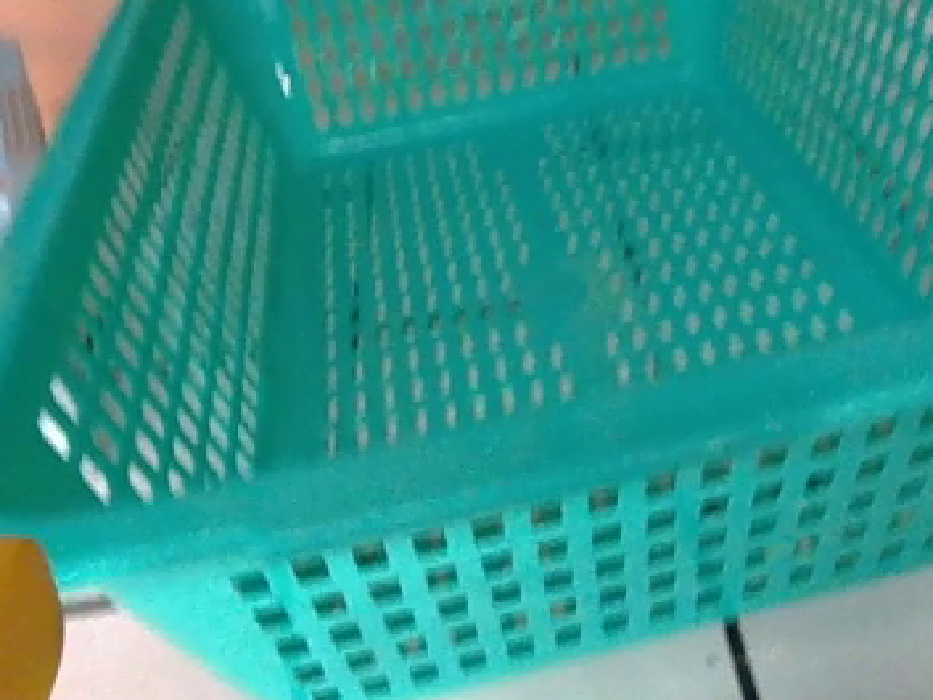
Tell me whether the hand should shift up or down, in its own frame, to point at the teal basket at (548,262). down
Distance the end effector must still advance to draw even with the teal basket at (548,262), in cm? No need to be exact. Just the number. 26
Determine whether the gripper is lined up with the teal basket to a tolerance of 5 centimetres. no
